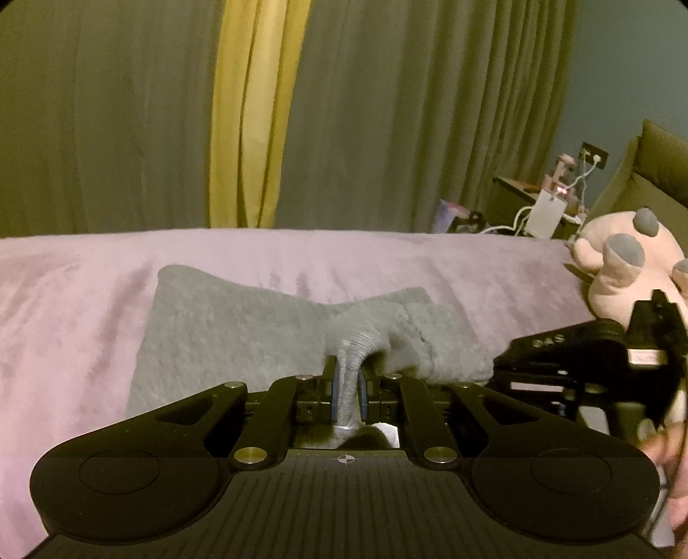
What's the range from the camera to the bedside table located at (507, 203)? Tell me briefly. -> That's 129.2 centimetres.
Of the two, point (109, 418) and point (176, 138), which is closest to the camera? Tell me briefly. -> Point (109, 418), it seems.
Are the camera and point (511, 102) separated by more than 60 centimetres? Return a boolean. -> true
